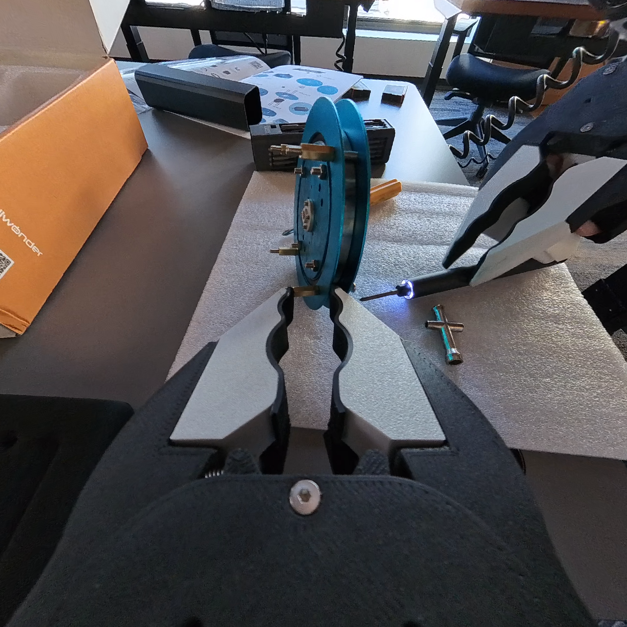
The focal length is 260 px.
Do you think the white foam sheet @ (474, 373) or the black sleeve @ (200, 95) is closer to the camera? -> The white foam sheet.
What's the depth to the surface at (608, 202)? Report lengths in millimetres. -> Around 153 millimetres.
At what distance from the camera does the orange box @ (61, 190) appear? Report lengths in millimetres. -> Around 209 millimetres.
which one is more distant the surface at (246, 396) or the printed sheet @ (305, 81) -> The printed sheet @ (305, 81).
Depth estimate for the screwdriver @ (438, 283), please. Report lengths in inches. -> Around 8.0 inches.
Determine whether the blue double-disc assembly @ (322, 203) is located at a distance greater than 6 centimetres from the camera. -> Yep.
